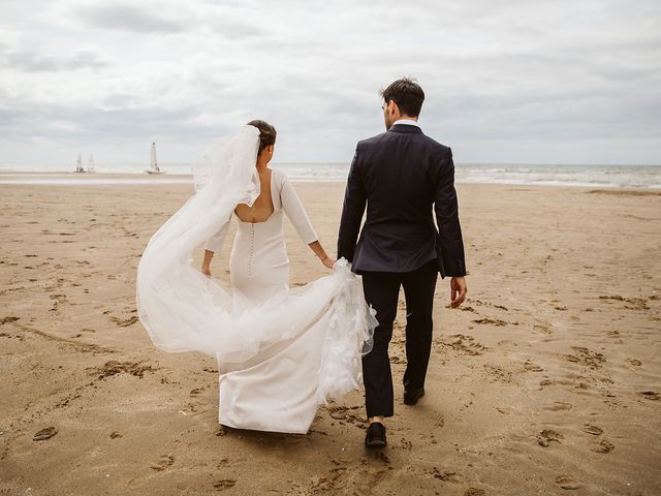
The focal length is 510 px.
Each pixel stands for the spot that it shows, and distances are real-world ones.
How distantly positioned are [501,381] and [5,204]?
55.4 ft

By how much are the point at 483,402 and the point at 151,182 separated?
3368 centimetres

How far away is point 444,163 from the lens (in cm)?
331

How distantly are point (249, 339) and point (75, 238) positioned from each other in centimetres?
841

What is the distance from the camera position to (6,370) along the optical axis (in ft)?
14.4

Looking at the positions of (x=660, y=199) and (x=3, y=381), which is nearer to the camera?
(x=3, y=381)

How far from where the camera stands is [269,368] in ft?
11.6

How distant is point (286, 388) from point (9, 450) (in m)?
1.81

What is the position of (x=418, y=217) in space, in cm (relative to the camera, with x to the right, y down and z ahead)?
(59, -20, 344)

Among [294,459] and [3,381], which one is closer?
[294,459]

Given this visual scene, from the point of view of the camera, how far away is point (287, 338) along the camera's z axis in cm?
349

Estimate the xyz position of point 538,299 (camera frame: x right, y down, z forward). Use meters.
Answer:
(2.85, 0.70, 7.01)

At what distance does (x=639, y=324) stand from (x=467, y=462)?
371 cm

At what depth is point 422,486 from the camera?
10.0 feet

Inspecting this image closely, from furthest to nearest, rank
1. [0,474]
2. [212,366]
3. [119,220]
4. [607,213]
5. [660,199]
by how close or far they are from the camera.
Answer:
[660,199]
[607,213]
[119,220]
[212,366]
[0,474]

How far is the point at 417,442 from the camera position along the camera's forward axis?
3.56 metres

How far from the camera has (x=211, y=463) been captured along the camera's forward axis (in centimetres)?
321

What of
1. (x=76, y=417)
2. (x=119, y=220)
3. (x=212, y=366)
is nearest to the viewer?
(x=76, y=417)

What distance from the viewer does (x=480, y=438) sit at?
3.63m

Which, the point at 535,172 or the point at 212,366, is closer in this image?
the point at 212,366

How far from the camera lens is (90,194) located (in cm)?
2131

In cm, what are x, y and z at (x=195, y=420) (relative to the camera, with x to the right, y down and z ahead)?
(-99, 126, 375)

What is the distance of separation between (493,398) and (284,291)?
1.98 metres
